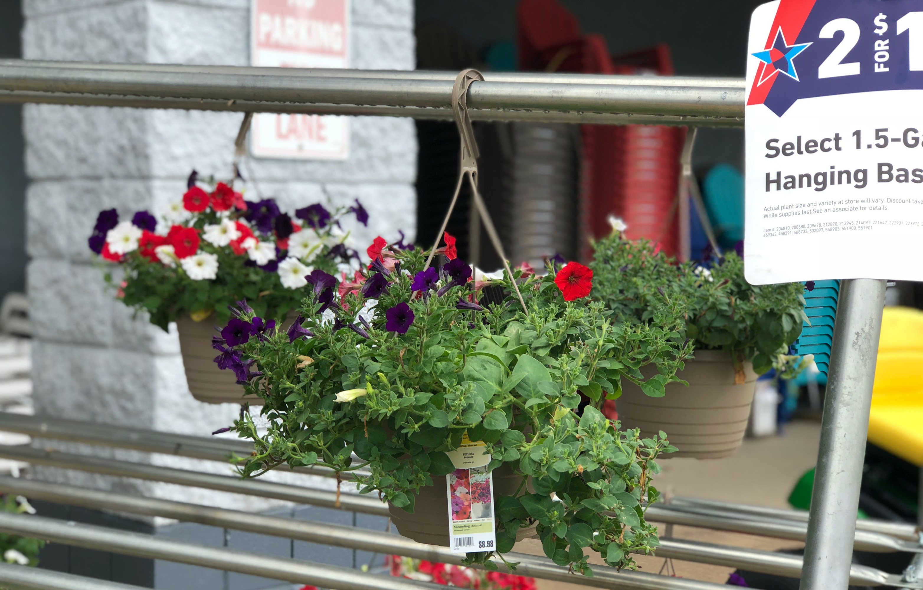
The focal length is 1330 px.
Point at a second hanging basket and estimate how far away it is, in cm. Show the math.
Location: (695, 407)
Edges: (621, 422), (752, 396)
Size in pixels = sqrt((752 - 621)**2 + (422 - 396)**2) = 134 px
Physical size ~ 21.3 cm
Distance = focal length * physical size / size in pixels = 1330 * 21.3 / 134 = 211.4 cm
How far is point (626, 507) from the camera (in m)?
1.717
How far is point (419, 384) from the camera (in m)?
1.699
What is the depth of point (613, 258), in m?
2.235
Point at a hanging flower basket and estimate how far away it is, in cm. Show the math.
Location: (219, 269)
Edges: (119, 288), (366, 221)
Size in pixels = sqrt((366 - 119)**2 + (288 - 221)**2) = 256 px
Physical size ~ 47.3 cm
Distance = focal length * physical size / size in pixels = 1330 * 47.3 / 256 = 245.7 cm
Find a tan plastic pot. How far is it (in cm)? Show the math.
Location: (438, 509)
Edges: (397, 527), (520, 479)
Size in pixels = sqrt((520 - 397)**2 + (527 - 479)**2) = 132 px
Physical size ~ 18.1 cm
Distance = focal length * physical size / size in pixels = 1330 * 18.1 / 132 = 182.4 cm
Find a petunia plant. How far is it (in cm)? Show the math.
Location: (456, 384)
Edges: (227, 336), (670, 447)
Size in pixels = sqrt((670 - 227)**2 + (447 - 336)**2) = 457 px
Physical size ~ 59.9 cm
Distance = focal length * physical size / size in pixels = 1330 * 59.9 / 457 = 174.3 cm
